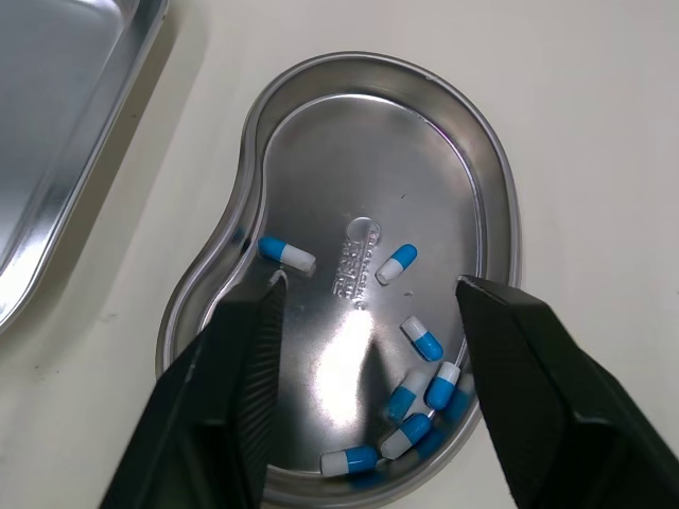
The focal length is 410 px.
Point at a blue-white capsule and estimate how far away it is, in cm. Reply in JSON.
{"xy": [404, 257], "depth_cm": 17.0}
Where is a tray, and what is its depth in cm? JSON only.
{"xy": [71, 53], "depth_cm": 18.8}
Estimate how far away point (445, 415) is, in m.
0.15
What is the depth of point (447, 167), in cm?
18.7
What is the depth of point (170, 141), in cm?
17.8
